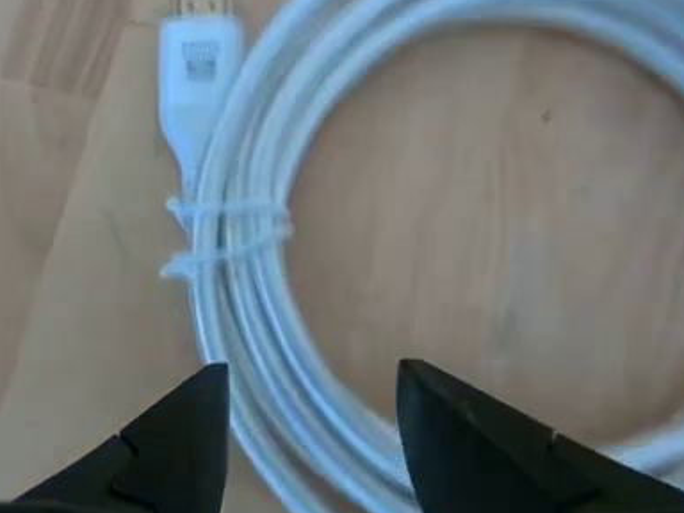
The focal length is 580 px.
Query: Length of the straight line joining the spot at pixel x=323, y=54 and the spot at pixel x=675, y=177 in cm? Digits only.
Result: 8.4
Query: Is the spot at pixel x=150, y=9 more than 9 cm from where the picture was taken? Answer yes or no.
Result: Yes.
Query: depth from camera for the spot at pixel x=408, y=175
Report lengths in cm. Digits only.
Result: 13.8
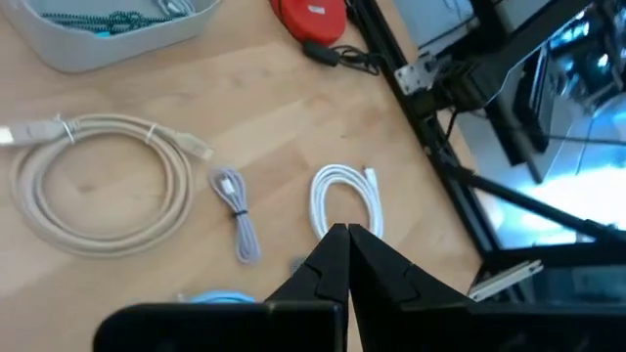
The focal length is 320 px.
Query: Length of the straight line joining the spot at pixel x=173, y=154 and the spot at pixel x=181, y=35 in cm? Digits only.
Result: 14.7
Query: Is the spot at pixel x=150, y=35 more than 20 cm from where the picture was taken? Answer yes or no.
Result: Yes.
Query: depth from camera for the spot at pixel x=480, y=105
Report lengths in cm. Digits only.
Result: 55.4
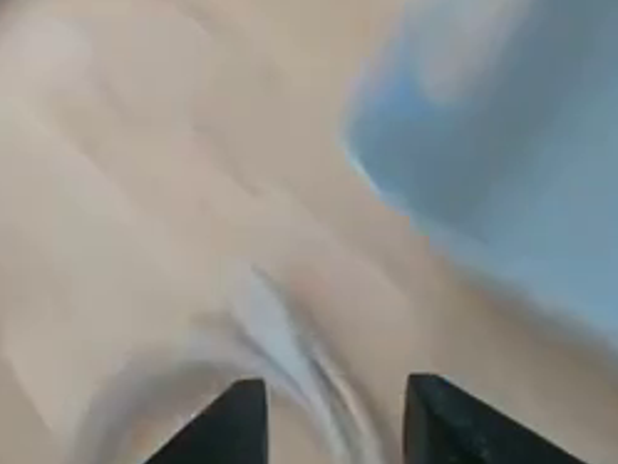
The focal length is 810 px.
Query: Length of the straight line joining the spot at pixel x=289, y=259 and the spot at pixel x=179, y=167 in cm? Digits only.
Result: 8.0
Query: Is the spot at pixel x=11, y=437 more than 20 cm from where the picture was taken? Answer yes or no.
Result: Yes.
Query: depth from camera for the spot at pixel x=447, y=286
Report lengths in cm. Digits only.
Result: 28.9
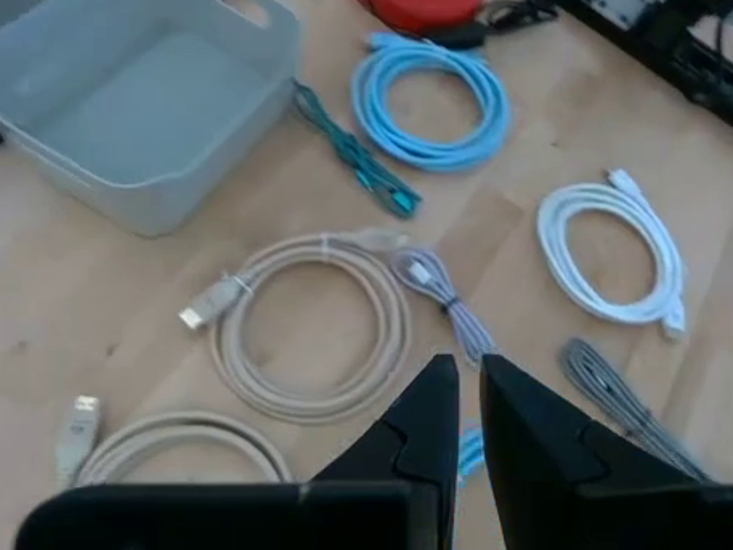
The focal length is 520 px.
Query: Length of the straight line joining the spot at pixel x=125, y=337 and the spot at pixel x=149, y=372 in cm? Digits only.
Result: 3.0
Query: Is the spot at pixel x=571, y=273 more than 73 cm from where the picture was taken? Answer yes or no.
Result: No.
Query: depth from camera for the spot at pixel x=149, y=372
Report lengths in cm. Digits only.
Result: 36.0
